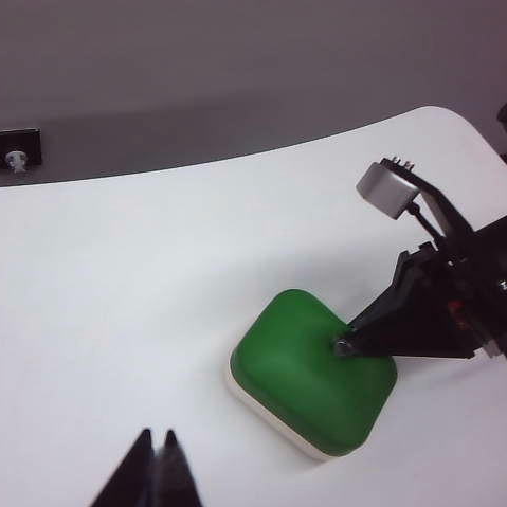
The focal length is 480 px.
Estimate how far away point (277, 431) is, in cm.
35.0
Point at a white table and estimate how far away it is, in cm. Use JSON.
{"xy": [14, 318], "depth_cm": 35.6}
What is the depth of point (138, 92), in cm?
80.9
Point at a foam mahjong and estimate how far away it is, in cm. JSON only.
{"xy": [310, 372], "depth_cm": 32.0}
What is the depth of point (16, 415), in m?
0.320
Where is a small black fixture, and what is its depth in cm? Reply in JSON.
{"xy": [14, 149], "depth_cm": 83.1}
